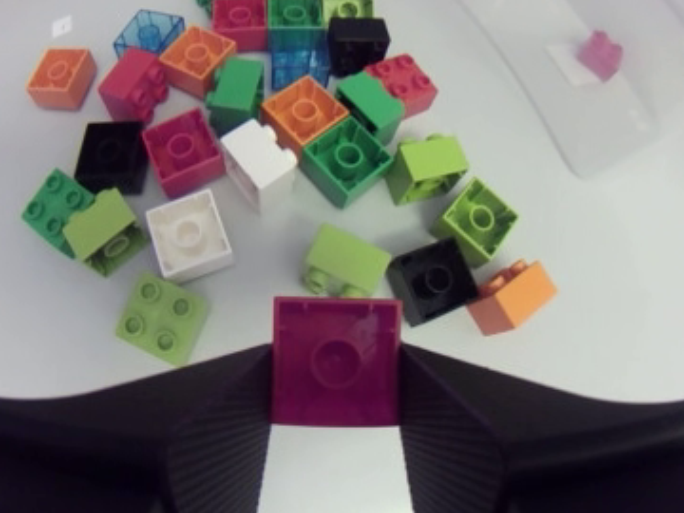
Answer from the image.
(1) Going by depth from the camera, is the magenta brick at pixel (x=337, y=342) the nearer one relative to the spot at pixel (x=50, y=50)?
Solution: Yes.
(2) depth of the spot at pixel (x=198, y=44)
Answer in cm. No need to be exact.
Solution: 21
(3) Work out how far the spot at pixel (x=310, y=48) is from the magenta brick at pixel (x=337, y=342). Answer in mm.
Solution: 186
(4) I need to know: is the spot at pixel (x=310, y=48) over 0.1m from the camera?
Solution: Yes.
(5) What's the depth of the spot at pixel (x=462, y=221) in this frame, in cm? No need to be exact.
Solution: 21
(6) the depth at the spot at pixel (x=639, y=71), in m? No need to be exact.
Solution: 0.28
